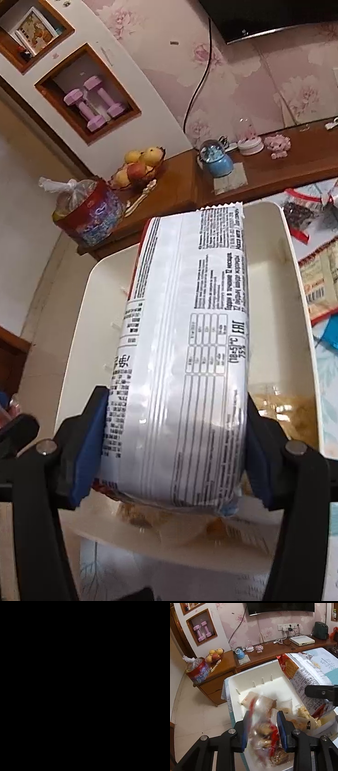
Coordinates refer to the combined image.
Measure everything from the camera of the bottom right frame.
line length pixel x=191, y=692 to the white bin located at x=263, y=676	172.7 cm.
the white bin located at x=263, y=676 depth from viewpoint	36.6 cm.
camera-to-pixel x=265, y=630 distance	114.7 cm.
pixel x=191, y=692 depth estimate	154.4 cm.
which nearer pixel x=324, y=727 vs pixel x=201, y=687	Pixel x=324, y=727.
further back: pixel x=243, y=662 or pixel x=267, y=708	Pixel x=243, y=662.
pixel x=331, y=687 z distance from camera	9.1 cm.
